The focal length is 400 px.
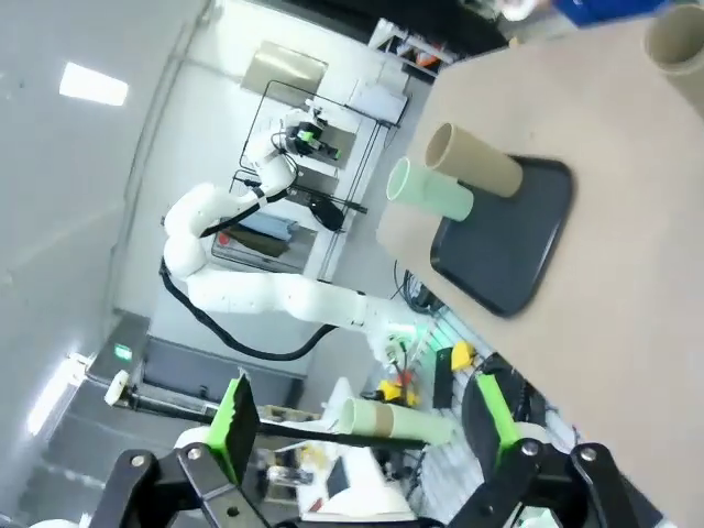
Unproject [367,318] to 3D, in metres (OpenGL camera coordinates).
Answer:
(0.029, -0.121, -1.080)

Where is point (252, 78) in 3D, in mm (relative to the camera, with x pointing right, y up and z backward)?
(-1118, 2084, -3817)

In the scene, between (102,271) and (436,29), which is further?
(102,271)

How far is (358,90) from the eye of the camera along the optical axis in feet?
13.335

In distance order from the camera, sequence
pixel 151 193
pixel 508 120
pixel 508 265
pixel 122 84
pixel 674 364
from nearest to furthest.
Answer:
pixel 674 364, pixel 508 265, pixel 508 120, pixel 122 84, pixel 151 193

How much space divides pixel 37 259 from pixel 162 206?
1899 mm

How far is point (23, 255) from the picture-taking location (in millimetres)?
2019

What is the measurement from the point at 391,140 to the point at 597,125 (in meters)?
3.937

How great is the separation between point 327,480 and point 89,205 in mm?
3064

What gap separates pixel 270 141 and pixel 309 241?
11.335 feet

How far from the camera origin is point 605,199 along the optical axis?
453 millimetres

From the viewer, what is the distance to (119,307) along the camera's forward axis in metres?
4.186

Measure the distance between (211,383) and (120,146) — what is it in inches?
121.71

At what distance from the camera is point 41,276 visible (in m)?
2.328

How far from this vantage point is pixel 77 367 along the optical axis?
329.2 cm

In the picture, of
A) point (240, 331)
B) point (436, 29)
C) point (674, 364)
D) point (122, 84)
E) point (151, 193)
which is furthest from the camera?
point (240, 331)

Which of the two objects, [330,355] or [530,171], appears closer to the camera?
[530,171]

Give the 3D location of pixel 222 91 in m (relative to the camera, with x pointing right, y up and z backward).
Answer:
(-1.436, 1.945, -3.799)

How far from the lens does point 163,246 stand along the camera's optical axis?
161.57 inches

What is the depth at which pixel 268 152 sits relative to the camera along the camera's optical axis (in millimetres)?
1087

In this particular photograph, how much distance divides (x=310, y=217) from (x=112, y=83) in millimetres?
2540

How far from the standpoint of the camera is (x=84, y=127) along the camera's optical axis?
7.716 feet

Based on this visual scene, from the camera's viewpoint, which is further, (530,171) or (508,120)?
(508,120)
